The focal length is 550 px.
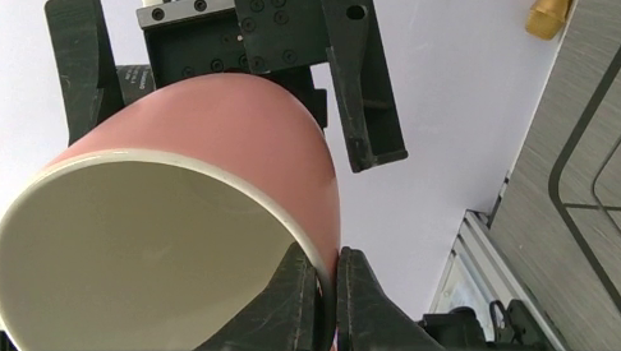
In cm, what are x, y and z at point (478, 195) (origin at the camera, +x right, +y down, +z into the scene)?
(26.3, 3.2, 85.0)

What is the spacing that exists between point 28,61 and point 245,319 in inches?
29.27

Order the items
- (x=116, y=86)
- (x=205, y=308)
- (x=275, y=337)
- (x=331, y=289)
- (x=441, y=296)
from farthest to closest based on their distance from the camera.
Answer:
1. (x=441, y=296)
2. (x=116, y=86)
3. (x=205, y=308)
4. (x=331, y=289)
5. (x=275, y=337)

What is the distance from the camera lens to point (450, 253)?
89.1cm

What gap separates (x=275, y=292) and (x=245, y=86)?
7.9cm

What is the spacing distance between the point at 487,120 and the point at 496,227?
15.9 centimetres

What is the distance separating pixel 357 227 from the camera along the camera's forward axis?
2.822ft

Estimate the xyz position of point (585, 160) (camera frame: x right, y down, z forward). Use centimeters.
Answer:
(30.0, -1.7, 58.4)

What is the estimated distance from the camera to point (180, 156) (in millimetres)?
117

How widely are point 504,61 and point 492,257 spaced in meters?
0.274

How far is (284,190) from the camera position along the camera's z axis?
12.5cm

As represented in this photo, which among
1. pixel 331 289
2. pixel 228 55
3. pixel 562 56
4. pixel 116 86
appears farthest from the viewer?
pixel 562 56

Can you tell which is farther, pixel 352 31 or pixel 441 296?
pixel 441 296

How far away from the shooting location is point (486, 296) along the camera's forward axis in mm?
751

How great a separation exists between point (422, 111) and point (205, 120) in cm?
68.4

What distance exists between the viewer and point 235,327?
87mm

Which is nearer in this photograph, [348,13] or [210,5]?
[348,13]

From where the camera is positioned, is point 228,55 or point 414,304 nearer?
point 228,55

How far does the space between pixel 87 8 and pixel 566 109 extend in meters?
0.560

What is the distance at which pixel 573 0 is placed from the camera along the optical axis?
699 mm

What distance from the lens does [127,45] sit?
0.725 meters

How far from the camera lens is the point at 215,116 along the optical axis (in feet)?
0.446

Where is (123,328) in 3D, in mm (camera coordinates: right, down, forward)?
(-55, 45, 165)
